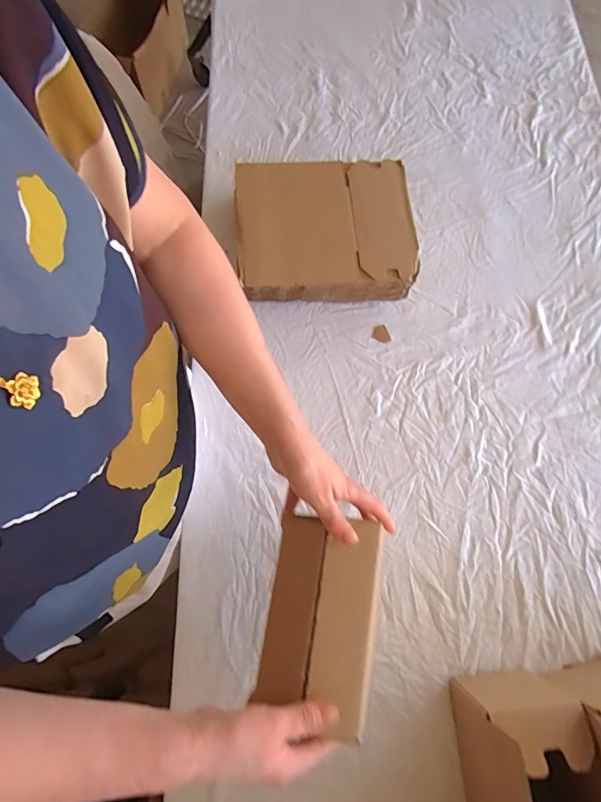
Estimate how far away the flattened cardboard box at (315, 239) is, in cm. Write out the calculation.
Edges: (236, 232), (416, 232)
True size ≈ 31.0 cm
Apparent size = 416 - 236 = 180 px
Focal length ≈ 430 px
Distance = focal length · true size / apparent size = 430 · 31.0 / 180 = 74.1 cm
